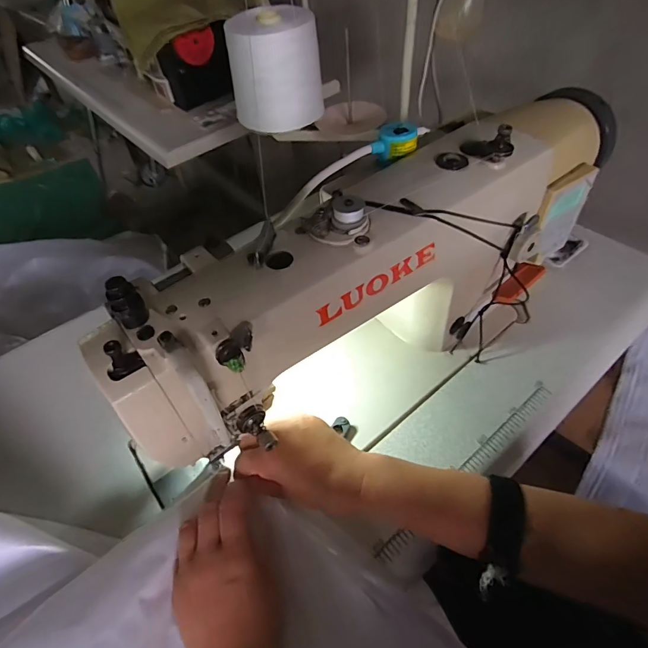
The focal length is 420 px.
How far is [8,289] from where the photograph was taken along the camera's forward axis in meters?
1.359

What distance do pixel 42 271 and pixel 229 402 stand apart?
1.380m

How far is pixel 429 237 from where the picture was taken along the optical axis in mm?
358

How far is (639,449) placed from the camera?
2.131 ft

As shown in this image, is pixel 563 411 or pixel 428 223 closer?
pixel 428 223

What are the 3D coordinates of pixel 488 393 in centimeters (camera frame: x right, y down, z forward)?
(18.7, 7.8, 48.8)

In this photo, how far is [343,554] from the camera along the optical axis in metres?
0.379

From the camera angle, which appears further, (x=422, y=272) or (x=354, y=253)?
(x=422, y=272)

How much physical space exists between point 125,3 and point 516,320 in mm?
1061

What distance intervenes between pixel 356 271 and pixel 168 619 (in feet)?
1.031

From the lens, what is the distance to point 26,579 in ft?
1.171

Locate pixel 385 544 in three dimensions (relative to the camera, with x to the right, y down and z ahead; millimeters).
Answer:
(55, 200, 391)

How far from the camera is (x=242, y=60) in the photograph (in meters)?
0.685

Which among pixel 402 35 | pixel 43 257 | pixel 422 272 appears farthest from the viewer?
pixel 43 257

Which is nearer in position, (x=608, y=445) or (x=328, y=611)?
(x=328, y=611)

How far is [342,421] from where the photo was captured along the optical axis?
46.1 centimetres

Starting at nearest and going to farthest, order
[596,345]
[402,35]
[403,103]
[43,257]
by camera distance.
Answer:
[596,345] < [402,35] < [403,103] < [43,257]

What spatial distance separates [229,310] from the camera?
28.5cm

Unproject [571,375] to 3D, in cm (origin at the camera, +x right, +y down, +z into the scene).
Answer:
(30.1, 6.2, 52.5)

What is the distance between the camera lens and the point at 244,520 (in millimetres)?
364

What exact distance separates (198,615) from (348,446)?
17.1 cm

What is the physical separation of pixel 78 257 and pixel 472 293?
1.337 meters

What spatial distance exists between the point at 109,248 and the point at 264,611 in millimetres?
1333
